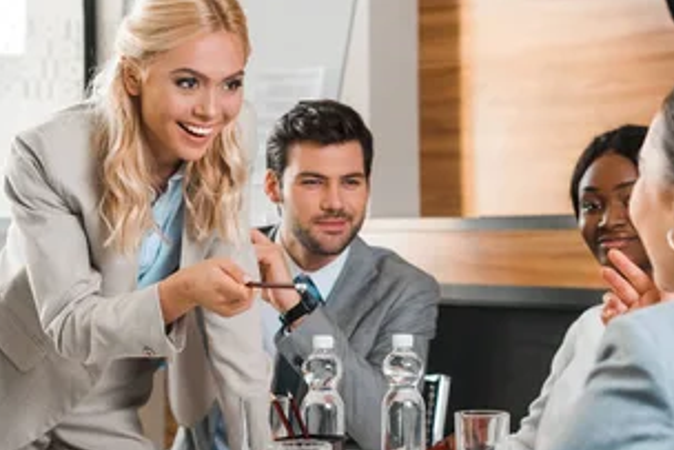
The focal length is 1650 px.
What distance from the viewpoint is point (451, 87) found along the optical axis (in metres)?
4.89

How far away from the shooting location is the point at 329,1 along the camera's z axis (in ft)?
15.4

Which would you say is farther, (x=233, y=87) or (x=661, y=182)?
(x=233, y=87)

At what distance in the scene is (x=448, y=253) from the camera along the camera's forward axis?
4065mm

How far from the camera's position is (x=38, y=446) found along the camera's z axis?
2.92 meters

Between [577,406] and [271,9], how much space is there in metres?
3.46

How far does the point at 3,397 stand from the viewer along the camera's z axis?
2.87 m

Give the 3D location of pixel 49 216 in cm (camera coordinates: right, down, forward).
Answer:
(-47, -1, 271)

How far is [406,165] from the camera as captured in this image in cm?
490

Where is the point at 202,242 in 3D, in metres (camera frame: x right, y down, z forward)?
(-0.23, 0.03, 2.80)

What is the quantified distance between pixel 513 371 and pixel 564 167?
1.09m

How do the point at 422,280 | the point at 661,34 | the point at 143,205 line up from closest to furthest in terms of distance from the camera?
1. the point at 143,205
2. the point at 422,280
3. the point at 661,34

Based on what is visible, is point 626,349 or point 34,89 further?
point 34,89

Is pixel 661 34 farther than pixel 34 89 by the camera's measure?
No

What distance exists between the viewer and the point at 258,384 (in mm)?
2666

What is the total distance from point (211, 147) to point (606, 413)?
1.55 meters

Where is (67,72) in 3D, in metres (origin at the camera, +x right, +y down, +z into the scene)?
(-0.90, -0.51, 5.50)

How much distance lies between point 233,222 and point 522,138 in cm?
199

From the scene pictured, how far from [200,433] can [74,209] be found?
1.55ft

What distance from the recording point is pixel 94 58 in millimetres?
5498

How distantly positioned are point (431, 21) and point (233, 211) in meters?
2.27

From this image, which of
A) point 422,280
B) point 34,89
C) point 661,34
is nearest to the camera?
point 422,280

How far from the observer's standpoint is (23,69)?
5460 mm
